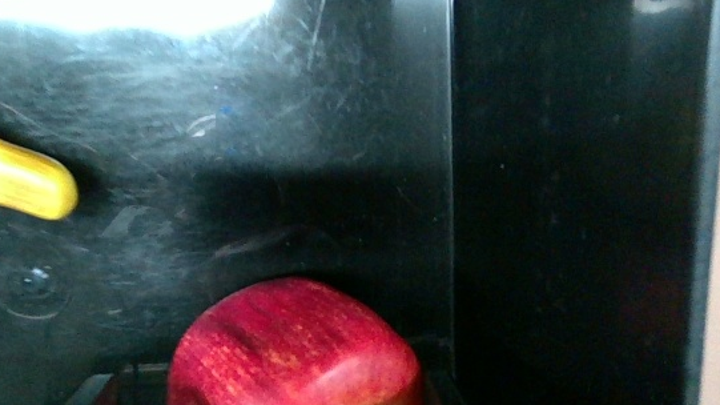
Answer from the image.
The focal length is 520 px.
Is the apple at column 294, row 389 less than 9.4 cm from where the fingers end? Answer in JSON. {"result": true}
